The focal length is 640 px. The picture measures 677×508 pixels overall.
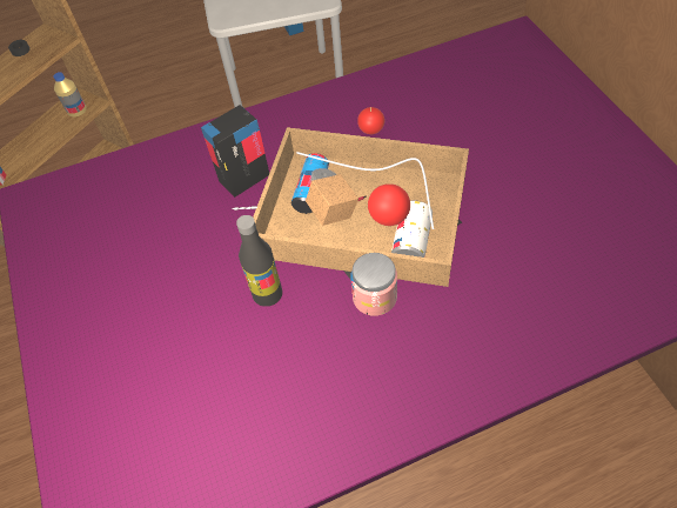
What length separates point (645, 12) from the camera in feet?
4.268

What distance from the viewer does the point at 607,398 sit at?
68.60 inches

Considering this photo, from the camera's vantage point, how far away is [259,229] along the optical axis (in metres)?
1.298

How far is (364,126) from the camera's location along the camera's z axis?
1.452 metres

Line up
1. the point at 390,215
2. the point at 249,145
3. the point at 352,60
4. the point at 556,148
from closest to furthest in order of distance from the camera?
the point at 390,215
the point at 249,145
the point at 556,148
the point at 352,60

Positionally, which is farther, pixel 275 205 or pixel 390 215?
pixel 275 205

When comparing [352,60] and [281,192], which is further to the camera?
[352,60]

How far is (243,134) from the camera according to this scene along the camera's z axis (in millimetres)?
1302

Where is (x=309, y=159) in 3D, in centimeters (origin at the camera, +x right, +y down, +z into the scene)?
(-6.2, -20.5, 138.4)

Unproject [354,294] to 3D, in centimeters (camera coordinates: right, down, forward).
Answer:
(3.0, 7.5, 118.8)

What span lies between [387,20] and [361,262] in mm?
1901

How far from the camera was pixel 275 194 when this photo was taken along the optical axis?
137.3 cm

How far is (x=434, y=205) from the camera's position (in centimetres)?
135.4

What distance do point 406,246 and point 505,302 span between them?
0.718 feet

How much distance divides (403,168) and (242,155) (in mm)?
355

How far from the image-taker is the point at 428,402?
1111 mm

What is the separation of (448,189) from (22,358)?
2.991 ft
